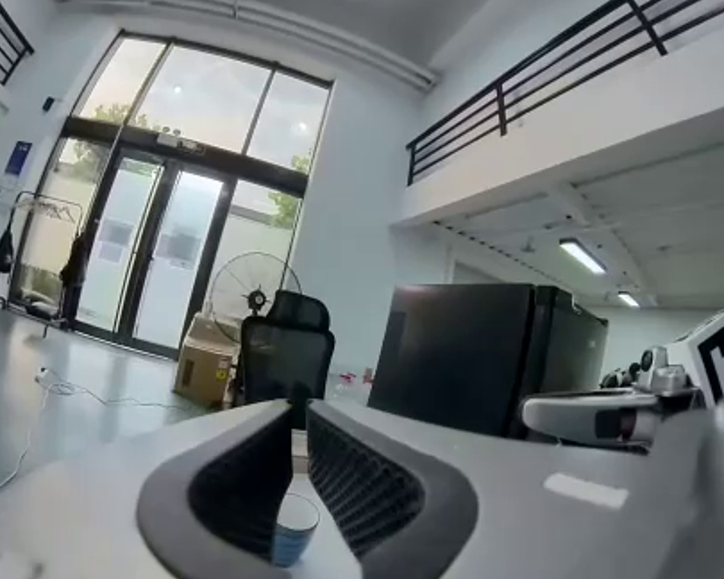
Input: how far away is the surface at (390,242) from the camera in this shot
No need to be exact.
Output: about 11 ft
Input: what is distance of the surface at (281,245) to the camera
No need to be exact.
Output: about 11 ft
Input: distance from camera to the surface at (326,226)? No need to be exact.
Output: about 10 ft
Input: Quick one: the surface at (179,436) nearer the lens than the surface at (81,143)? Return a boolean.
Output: true
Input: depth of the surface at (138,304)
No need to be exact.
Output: about 8 ft
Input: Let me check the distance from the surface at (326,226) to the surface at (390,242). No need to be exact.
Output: about 3 ft
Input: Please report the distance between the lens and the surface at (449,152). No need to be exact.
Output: about 10 ft
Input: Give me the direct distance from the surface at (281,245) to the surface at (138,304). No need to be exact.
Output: about 6 ft
